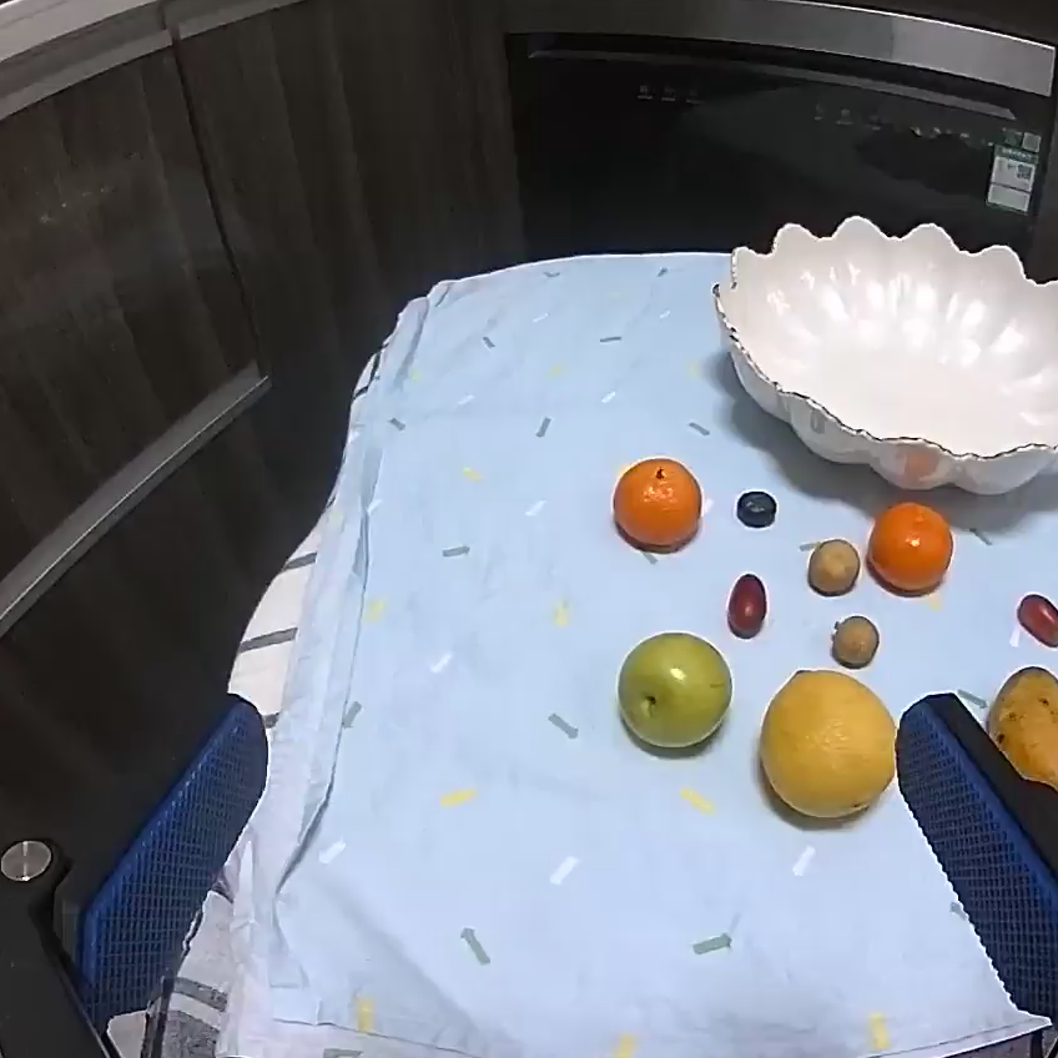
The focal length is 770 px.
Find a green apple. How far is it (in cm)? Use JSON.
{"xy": [675, 689], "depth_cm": 29.5}
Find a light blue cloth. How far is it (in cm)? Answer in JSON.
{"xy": [492, 832], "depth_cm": 28.9}
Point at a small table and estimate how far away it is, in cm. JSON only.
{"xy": [590, 923], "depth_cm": 25.8}
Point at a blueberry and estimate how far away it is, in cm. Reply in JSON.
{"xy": [756, 508], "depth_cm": 41.3}
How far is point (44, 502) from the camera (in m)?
0.49
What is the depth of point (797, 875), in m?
0.27
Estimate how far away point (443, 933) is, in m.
0.26
